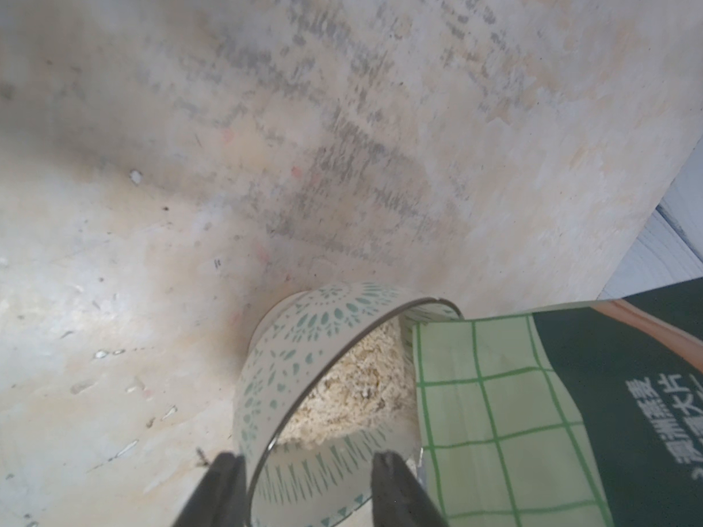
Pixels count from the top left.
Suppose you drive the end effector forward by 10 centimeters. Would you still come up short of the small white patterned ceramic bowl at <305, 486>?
no
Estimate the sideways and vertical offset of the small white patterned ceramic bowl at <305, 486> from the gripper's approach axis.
0.5 centimeters right, 9.4 centimeters down
